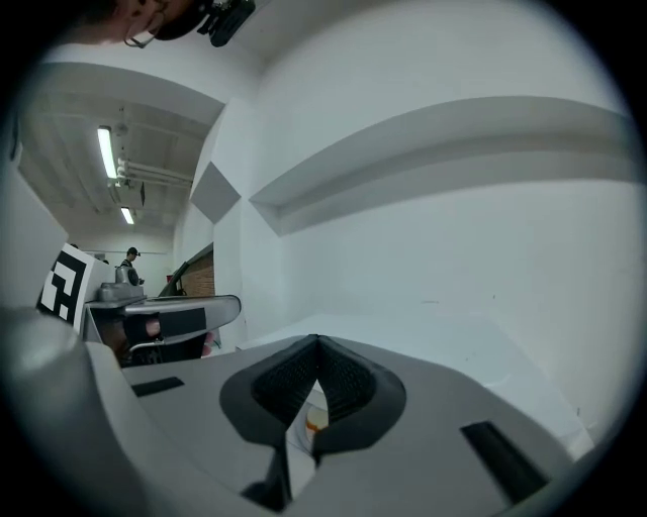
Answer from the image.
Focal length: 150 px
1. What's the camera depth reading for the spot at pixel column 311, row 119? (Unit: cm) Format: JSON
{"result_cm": 38.3}
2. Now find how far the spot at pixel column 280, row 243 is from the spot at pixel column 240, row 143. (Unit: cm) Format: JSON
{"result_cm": 53.3}
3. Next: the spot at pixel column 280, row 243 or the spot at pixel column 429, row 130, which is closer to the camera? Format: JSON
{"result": "spot at pixel column 429, row 130"}
